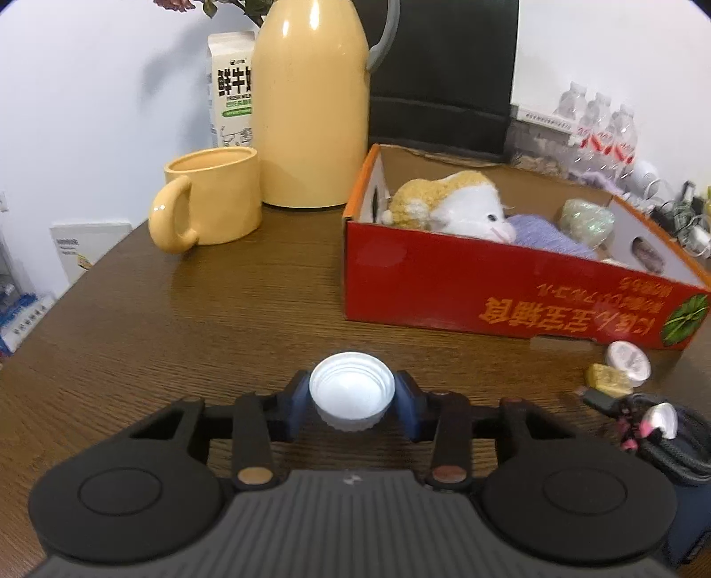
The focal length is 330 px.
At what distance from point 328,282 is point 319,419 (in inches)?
4.68

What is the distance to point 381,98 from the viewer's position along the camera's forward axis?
421mm

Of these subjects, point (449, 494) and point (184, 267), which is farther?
point (184, 267)

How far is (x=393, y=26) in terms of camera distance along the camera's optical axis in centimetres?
25.6

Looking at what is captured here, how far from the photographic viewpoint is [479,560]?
3.6 centimetres

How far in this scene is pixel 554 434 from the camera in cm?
7.5

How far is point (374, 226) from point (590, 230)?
299 mm

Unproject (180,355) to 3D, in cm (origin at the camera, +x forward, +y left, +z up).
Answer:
(18.5, 10.8, -3.7)

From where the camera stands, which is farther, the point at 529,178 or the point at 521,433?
the point at 529,178

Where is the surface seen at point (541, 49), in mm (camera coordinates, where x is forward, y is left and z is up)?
(399, -339, 445)

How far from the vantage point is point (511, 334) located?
0.204 meters

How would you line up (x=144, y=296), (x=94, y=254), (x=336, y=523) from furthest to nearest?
(x=94, y=254) > (x=144, y=296) > (x=336, y=523)

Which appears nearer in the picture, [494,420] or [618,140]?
[494,420]

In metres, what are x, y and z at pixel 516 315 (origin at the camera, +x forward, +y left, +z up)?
(0.194, -0.104, -0.012)

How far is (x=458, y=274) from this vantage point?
0.595 feet

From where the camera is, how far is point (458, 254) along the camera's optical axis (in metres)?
0.173

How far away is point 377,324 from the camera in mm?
216

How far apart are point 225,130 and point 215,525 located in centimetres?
47.4

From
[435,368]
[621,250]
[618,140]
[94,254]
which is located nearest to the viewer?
[435,368]

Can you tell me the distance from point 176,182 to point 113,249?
13.3 centimetres

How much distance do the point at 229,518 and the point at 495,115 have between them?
1.701ft

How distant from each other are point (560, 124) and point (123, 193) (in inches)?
36.32

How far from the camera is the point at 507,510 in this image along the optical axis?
45mm
